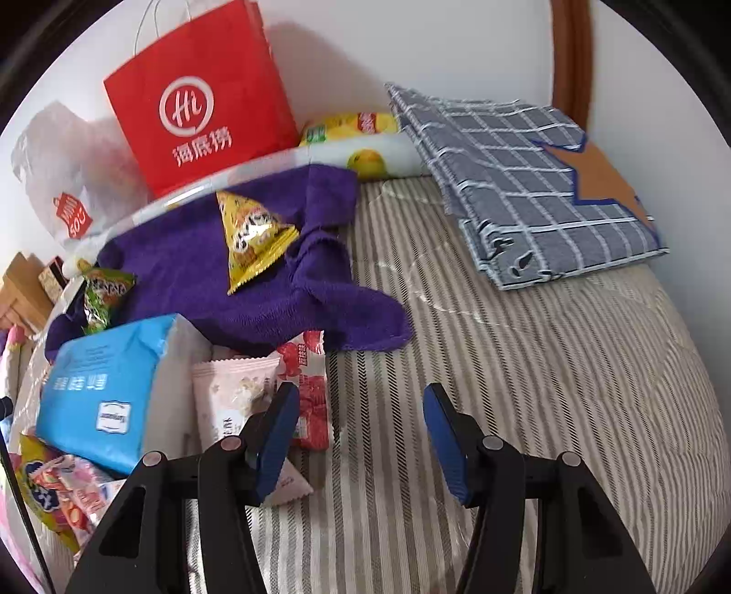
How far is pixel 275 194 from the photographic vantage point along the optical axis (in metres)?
0.274

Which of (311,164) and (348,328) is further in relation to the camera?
(311,164)

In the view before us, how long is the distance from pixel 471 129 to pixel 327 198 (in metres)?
0.197

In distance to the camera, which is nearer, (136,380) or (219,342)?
(136,380)

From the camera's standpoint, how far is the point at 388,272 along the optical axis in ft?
0.660

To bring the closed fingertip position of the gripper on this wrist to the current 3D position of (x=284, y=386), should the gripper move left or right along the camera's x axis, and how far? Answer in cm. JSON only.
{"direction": "left", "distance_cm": 3.2}

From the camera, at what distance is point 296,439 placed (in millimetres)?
124

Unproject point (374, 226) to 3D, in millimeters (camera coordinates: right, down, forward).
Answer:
(12, -80, 240)

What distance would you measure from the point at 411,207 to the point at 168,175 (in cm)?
34.2

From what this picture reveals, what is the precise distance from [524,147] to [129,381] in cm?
39.4

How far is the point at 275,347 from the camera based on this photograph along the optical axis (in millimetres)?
156

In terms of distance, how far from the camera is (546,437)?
113 mm

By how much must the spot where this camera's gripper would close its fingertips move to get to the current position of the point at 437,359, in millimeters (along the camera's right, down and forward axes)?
(42, -13, 23)

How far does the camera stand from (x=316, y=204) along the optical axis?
214 mm

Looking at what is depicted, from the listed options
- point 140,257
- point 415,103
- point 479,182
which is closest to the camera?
point 479,182

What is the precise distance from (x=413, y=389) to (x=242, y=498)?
0.104 m

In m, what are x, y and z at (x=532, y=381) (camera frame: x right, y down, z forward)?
(0.096, 0.036, 0.134)

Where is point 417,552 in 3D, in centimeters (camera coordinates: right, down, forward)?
(2.5, 10.5, 9.1)

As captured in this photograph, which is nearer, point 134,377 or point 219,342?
point 134,377

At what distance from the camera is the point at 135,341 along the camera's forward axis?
111mm

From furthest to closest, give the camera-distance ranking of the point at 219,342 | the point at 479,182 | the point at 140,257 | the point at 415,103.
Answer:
the point at 140,257 → the point at 415,103 → the point at 479,182 → the point at 219,342

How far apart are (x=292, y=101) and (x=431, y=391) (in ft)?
1.447

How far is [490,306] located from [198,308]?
8.53 inches

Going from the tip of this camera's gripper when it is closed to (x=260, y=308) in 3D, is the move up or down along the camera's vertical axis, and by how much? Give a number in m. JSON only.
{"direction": "up", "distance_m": 0.041}

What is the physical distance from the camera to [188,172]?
29.8 centimetres

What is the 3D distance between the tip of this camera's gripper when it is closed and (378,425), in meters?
0.020

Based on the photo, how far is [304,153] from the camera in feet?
0.886
